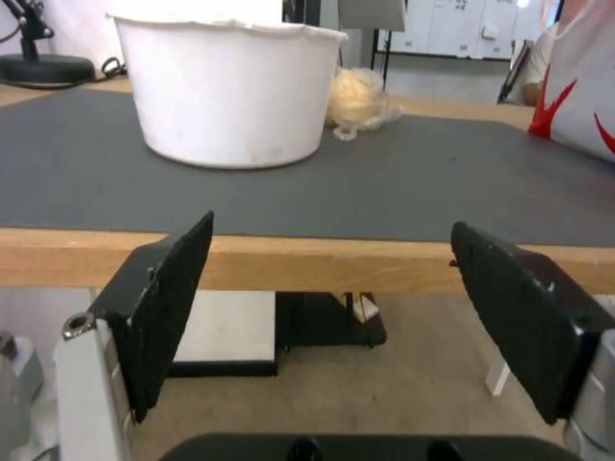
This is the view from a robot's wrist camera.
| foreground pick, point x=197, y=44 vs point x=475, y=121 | point x=197, y=44 |
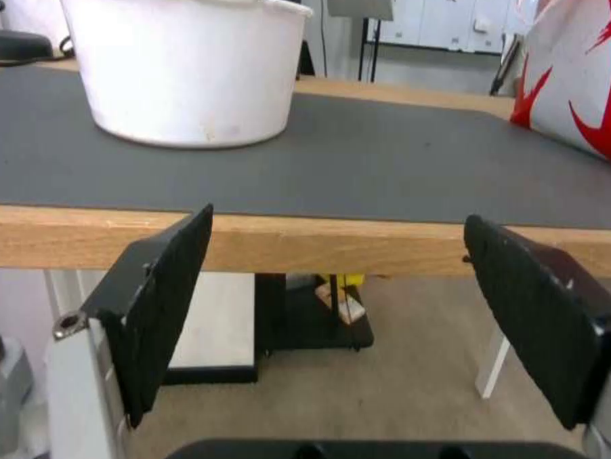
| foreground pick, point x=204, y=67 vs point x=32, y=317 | point x=204, y=67 |
